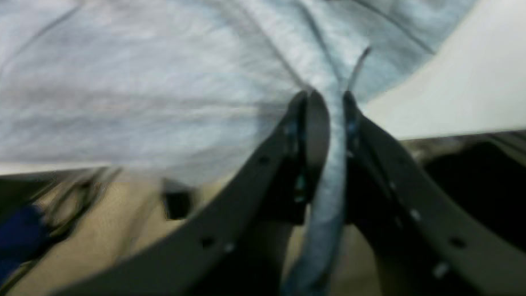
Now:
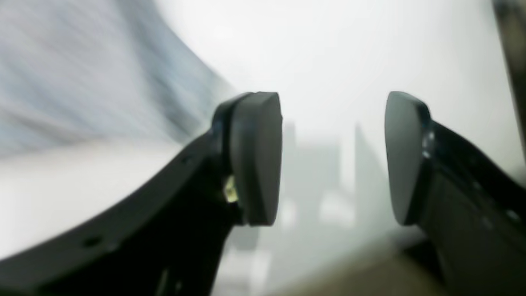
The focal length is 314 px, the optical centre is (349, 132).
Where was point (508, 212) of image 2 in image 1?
on the gripper
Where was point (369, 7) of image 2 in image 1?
out of view
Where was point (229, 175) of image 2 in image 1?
on the gripper
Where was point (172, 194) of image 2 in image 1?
on the gripper
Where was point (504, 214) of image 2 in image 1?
on the gripper
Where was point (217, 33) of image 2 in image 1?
out of view
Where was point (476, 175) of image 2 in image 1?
on the gripper
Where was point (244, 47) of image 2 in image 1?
out of view
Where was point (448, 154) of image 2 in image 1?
on the gripper
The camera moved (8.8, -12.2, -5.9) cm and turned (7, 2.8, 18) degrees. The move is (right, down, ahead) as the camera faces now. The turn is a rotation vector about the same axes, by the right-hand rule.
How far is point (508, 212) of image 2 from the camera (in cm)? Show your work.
In image 1: it moves with the camera, so can't triangulate
Depth ≈ 6.0 cm
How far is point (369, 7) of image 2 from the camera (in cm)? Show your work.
In image 1: out of view, so can't triangulate
Depth ≈ 19.7 cm
